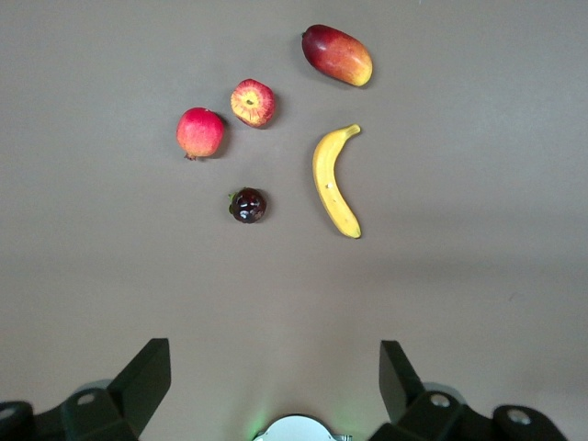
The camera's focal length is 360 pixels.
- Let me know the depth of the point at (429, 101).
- 0.591m
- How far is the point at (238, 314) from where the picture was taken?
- 0.685m
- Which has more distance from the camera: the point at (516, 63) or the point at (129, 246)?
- the point at (129, 246)
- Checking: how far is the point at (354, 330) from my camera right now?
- 0.674m
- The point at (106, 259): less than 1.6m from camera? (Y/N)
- Y
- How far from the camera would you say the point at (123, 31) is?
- 0.604m
